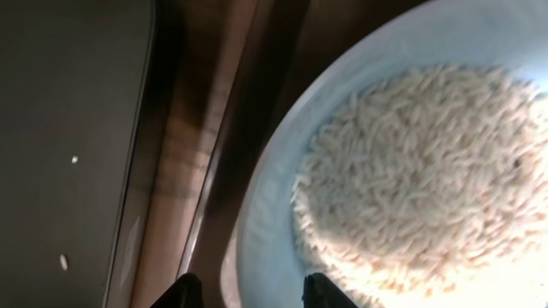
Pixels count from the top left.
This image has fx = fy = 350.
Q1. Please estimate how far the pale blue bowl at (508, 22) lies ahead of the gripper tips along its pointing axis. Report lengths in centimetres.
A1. About 2.5 cm

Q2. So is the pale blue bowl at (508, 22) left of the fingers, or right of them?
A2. Right

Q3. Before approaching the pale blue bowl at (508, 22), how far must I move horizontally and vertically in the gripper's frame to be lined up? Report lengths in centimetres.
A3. Right 6.7 cm / up 6.8 cm

